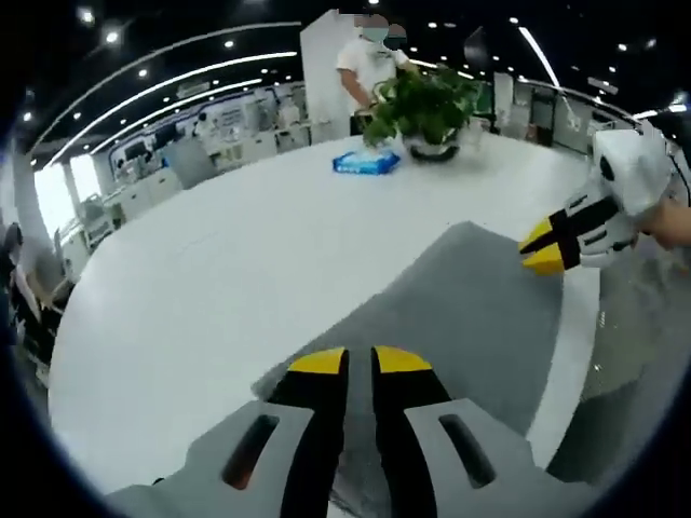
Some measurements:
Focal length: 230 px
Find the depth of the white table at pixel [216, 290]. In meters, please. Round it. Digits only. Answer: 0.26
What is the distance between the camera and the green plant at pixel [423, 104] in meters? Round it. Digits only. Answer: 0.50
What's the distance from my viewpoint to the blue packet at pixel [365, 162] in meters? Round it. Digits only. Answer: 0.56
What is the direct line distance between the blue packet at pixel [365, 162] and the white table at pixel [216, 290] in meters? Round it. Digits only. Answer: 0.47
